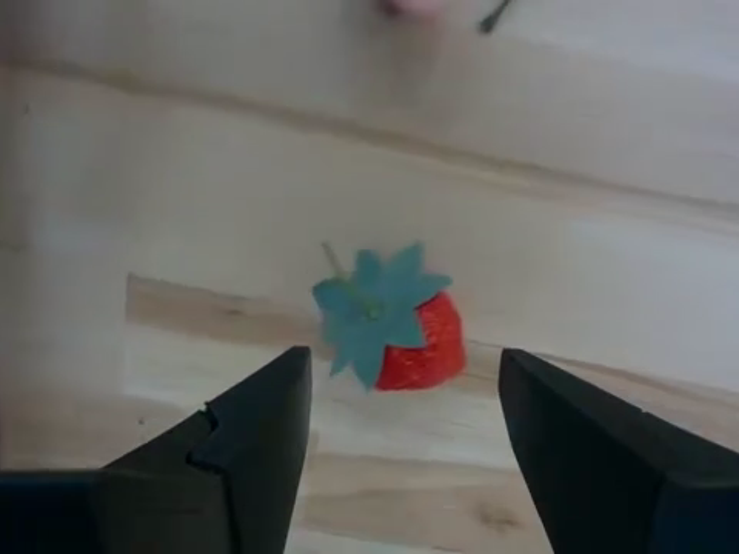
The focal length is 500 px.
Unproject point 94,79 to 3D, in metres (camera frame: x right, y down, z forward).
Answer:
(-0.078, -0.056, 0.140)

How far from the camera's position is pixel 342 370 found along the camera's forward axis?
0.548ft

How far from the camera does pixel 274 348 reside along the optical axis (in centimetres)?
16.6

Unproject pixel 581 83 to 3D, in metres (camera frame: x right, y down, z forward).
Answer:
(0.058, -0.053, 0.137)

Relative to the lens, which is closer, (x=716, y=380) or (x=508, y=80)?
(x=508, y=80)

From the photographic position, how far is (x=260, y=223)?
6.00 inches

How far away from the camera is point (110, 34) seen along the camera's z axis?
0.447 ft

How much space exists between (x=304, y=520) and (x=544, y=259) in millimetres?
131

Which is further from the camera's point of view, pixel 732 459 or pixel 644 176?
pixel 644 176

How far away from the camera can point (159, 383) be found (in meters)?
0.172

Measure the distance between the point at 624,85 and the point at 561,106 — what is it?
1.7cm

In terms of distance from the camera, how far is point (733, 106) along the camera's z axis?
138 millimetres

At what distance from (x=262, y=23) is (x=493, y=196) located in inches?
3.16

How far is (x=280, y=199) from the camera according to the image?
150mm

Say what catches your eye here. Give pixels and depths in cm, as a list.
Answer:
- small red strawberry (402,333): 15.2 cm

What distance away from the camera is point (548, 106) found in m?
0.139

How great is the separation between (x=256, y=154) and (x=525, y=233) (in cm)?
8.3

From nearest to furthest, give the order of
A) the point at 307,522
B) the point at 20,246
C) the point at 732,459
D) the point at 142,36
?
the point at 732,459 < the point at 142,36 < the point at 20,246 < the point at 307,522
